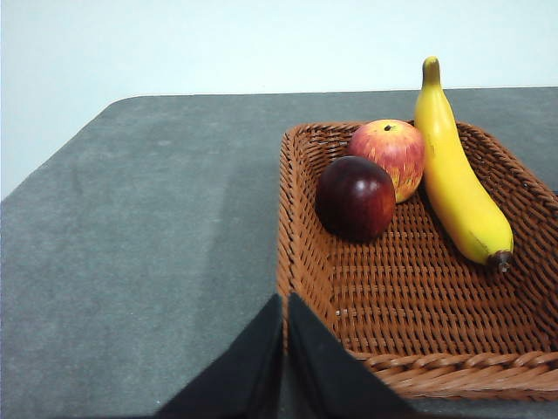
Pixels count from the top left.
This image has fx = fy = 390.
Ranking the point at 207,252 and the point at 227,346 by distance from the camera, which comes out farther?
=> The point at 207,252
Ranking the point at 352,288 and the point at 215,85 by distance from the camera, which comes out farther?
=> The point at 215,85
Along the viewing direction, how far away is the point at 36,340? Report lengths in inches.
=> 10.1 inches
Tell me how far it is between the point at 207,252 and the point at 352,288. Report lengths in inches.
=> 4.8 inches
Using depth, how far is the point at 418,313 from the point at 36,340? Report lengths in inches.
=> 9.8 inches
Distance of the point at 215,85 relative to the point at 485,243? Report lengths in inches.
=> 21.3 inches
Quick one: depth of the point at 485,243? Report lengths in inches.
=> 10.8 inches
